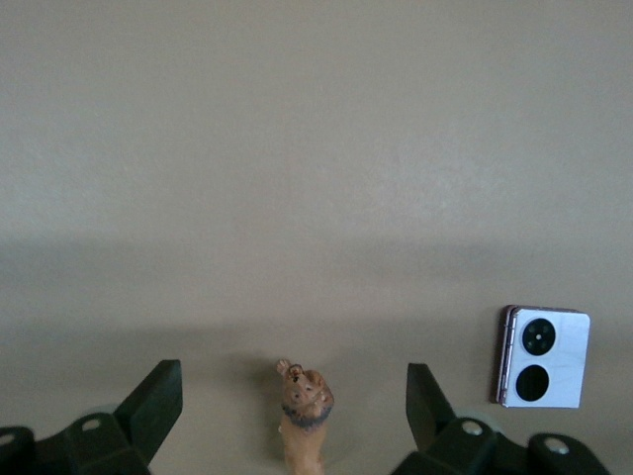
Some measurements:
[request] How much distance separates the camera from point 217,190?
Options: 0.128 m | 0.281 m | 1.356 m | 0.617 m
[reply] 0.281 m
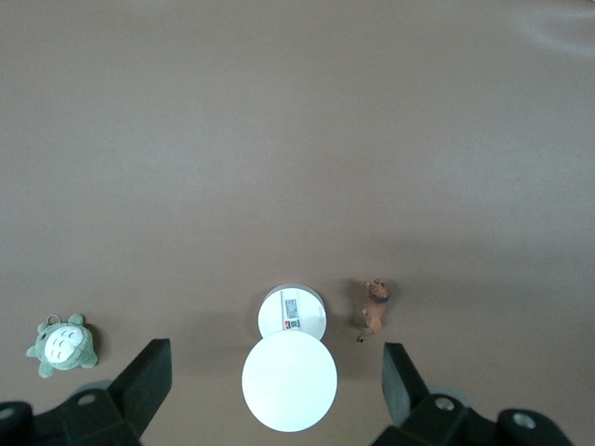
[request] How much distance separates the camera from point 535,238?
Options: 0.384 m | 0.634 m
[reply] 0.634 m
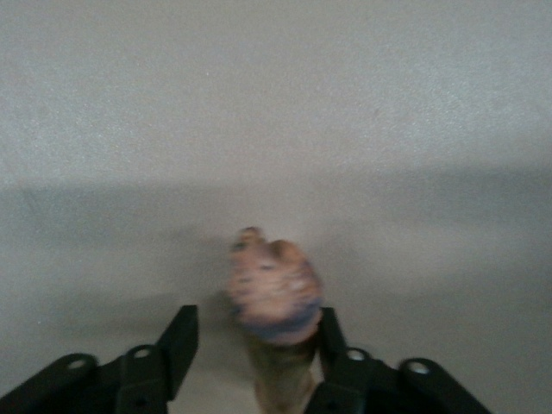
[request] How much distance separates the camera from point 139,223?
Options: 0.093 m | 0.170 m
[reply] 0.170 m
